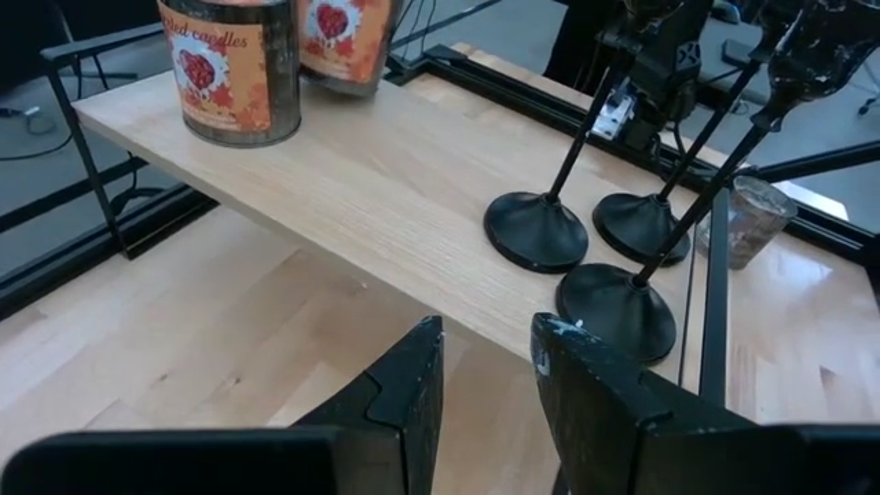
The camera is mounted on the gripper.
the bases @ (535, 228) distance from fingertips = 16.9 centimeters
